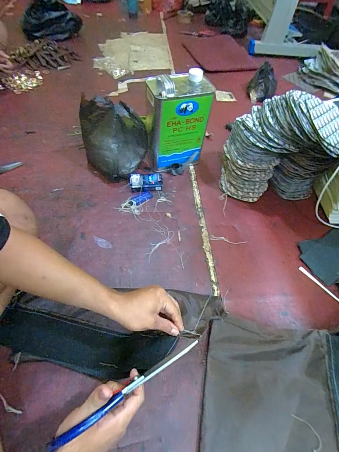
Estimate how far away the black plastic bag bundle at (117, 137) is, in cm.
70.9
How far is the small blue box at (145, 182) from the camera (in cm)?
73.3
